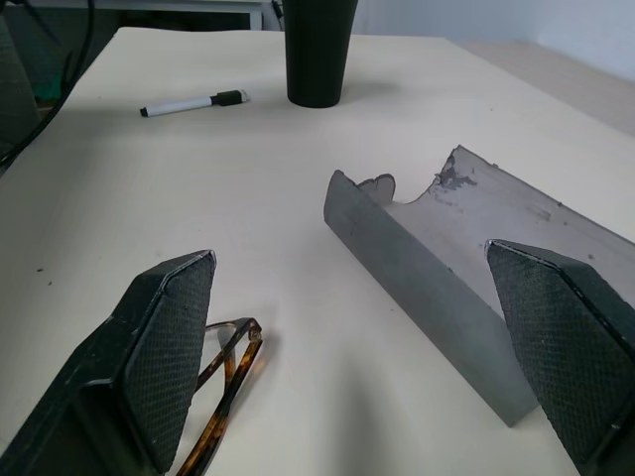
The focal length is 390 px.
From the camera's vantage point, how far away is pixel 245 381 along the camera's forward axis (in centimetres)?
16.7

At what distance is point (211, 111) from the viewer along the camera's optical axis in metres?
0.39

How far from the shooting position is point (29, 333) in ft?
0.59

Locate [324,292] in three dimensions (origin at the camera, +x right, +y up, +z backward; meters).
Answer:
(0.006, -0.029, -0.211)

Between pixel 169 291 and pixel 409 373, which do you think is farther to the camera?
pixel 409 373

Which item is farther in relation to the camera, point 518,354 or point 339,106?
point 339,106

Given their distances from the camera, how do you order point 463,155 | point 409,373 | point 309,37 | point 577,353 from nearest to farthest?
1. point 577,353
2. point 409,373
3. point 463,155
4. point 309,37

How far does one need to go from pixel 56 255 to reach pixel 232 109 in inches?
9.33

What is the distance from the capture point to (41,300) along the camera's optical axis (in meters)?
0.19

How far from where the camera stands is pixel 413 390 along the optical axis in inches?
6.68

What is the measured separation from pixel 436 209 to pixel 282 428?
0.612 ft

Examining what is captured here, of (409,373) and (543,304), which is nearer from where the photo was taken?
(543,304)

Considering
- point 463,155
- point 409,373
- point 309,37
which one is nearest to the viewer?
point 409,373

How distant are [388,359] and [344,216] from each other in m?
0.09

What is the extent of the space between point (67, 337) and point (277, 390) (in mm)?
101

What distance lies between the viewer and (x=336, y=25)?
1.211ft

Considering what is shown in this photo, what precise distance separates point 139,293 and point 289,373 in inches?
4.53

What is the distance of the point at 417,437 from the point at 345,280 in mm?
89

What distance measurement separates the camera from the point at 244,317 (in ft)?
0.63

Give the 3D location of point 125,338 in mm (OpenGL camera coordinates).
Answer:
(-29, -16, -60)

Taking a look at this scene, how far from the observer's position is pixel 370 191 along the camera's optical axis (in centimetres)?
25.5

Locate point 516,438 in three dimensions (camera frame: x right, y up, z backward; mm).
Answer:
(81, -81, -155)

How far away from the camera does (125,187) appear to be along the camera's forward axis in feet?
0.91
